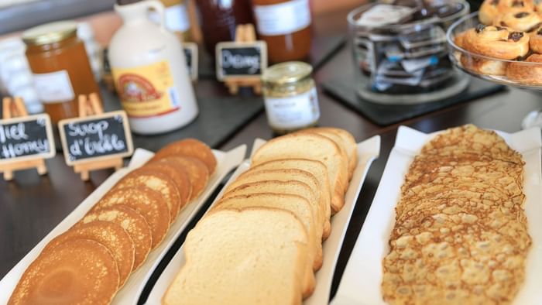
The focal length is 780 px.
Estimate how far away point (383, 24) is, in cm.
108.3
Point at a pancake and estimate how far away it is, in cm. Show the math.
Position in the image: (471, 144)
Edge pixels: (427, 142), (520, 155)
Size in pixels = sqrt((520 - 427)^2 + (155 - 142)^2) = 94 px
Real size: about 11.2 cm
Distance = focal length * real size / size in pixels = 780 * 11.2 / 94 = 92.9 cm
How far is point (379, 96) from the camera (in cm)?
113.4
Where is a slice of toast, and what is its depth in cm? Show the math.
Position in the image: (292, 207)
Edge pixels: (255, 193), (320, 258)
Size in pixels = sqrt((320 - 255)^2 + (258 - 193)^2) = 92 px
Real size: about 9.6 cm
Distance = focal length * real size / size in pixels = 780 * 9.6 / 92 = 81.4 cm
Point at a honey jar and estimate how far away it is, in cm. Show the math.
Position in the image: (59, 67)
Edge pixels: (49, 23), (70, 117)
Size in pixels = sqrt((70 - 49)^2 + (117 - 23)^2) = 96 px
Real size: about 13.9 cm
Distance = focal length * real size / size in pixels = 780 * 13.9 / 96 = 112.9 cm
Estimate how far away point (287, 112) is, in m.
1.057
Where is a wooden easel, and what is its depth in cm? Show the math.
Position in the image: (104, 163)
Edge pixels: (89, 95), (97, 169)
Size in pixels = sqrt((97 - 89)^2 + (169 - 95)^2) = 74 px
Real size: about 10.2 cm
Distance = focal length * real size / size in pixels = 780 * 10.2 / 74 = 107.5 cm
